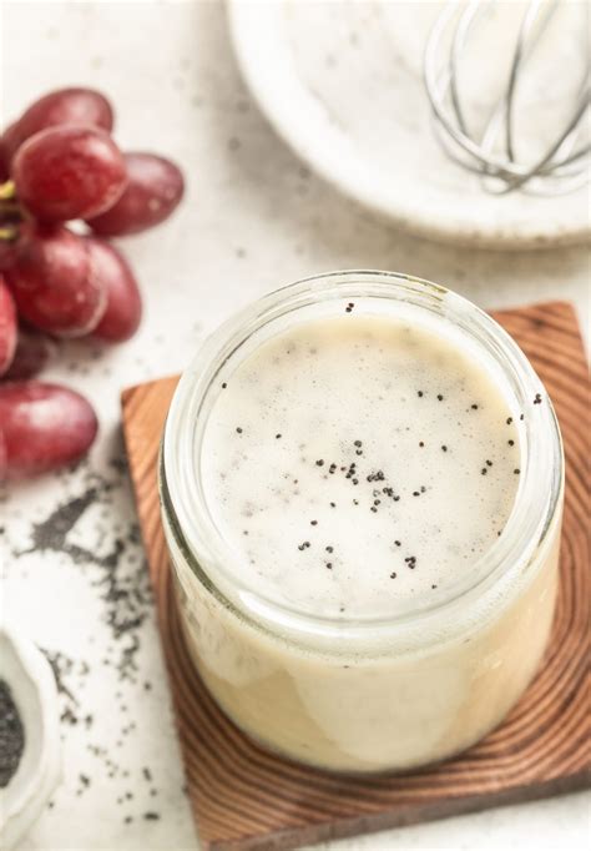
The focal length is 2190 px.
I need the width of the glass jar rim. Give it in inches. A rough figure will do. 3
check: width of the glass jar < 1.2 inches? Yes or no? no
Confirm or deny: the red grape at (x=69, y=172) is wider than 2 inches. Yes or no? no
